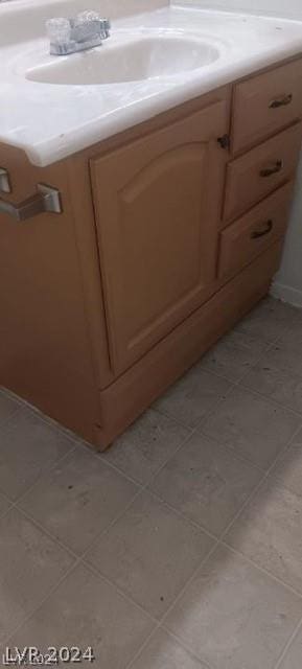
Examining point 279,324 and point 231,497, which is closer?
point 231,497

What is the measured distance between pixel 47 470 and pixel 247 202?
0.82m

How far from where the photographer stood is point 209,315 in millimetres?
1356

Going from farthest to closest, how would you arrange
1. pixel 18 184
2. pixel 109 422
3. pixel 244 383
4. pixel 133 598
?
pixel 244 383
pixel 109 422
pixel 133 598
pixel 18 184

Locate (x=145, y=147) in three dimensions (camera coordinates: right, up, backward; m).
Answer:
(-0.01, 0.31, -0.84)

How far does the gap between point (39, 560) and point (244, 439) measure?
21.9 inches

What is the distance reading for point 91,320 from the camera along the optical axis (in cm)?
92

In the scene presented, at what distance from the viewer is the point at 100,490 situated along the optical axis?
3.77 feet

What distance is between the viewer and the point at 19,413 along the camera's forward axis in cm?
133

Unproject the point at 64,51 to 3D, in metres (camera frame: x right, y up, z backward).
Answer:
(-0.19, 0.61, -1.07)

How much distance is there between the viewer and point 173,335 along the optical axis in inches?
48.4

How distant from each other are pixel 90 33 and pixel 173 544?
112 centimetres

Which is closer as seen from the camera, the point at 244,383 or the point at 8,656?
the point at 8,656

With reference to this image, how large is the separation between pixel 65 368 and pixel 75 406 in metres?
0.12

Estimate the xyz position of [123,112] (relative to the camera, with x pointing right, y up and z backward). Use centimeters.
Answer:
(-4, 34, -76)

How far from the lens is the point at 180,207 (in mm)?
1019

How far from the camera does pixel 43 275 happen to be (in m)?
0.92

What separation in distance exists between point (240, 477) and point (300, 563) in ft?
0.74

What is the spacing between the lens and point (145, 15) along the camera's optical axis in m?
1.35

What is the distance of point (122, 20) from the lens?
131 cm

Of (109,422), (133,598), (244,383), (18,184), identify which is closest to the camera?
(18,184)

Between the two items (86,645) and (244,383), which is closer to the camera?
(86,645)

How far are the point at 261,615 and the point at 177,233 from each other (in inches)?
30.1
